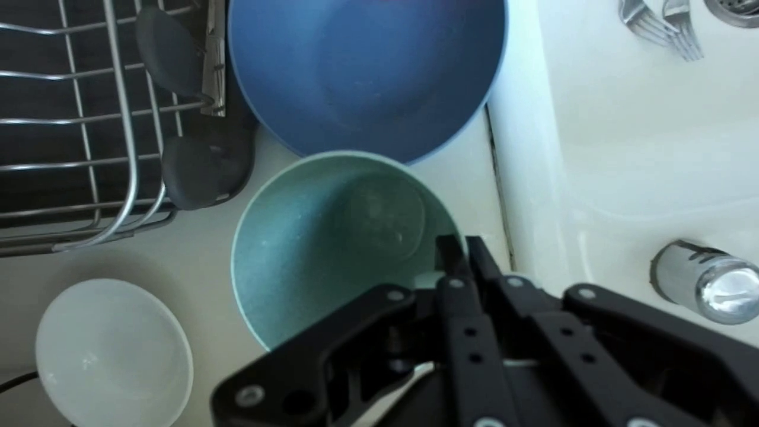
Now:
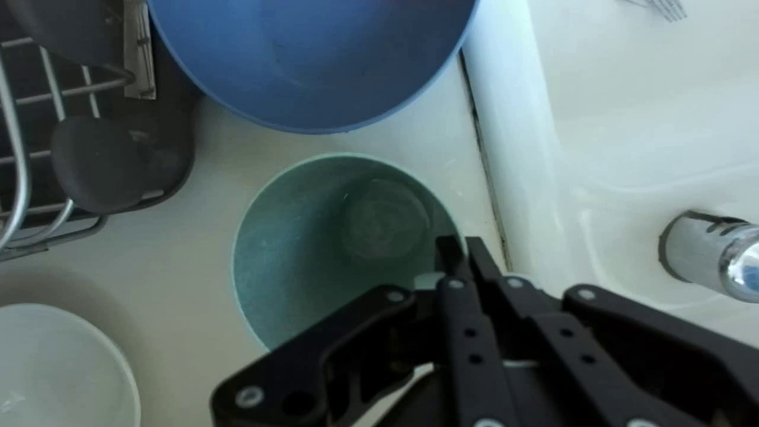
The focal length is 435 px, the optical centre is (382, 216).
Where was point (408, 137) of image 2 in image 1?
[433, 160]
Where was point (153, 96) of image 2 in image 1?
[223, 113]
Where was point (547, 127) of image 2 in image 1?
[554, 159]
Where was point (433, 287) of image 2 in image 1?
on the gripper
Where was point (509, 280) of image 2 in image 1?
on the gripper
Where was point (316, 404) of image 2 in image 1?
on the gripper
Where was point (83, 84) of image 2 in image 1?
[172, 104]
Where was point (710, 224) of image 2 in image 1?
[693, 253]
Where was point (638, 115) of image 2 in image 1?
[654, 147]
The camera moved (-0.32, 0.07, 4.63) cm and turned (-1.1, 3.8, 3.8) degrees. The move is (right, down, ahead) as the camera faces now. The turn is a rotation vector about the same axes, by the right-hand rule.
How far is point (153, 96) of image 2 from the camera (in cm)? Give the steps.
In image 1: (223, 113)
Lens distortion: small
With the camera's turn undone = (223, 113) rotated by (1.1, -3.8, -3.8) degrees = (182, 113)
Disparity in x = 182 - 153 = 29 px
Pixels from centre = 182 - 382 = -200 px
Depth = (focal length × move right - pixels from centre × move ahead) / disparity = (435 × (-0.32) - (-200) × 4.63) / 29 = (-139.2 - (-926)) / 29 = 786.8 / 29 = 27.1 cm
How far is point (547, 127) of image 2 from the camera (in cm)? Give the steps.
In image 1: (554, 159)
Lens distortion: small
With the camera's turn undone = (554, 159) rotated by (1.1, -3.8, -3.8) degrees = (518, 142)
Disparity in x = 518 - 547 = -29 px
Pixels from centre = 518 - 382 = 136 px
Depth = (focal length × move right - pixels from centre × move ahead) / disparity = (435 × (-0.32) - 136 × 4.63) / (-29) = (-139.2 - 629.68) / (-29) = -768.88 / (-29) = 26.5 cm
